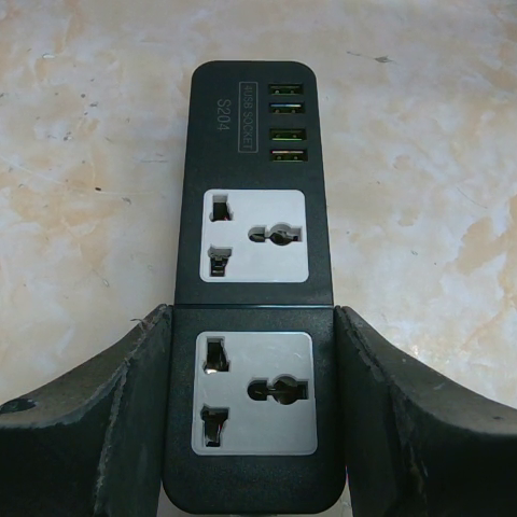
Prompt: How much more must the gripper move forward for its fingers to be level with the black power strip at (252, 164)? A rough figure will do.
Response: 0.05 metres

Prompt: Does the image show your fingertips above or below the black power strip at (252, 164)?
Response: below

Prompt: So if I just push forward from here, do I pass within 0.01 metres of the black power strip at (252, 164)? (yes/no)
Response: no

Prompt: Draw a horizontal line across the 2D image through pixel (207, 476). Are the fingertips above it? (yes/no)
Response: yes

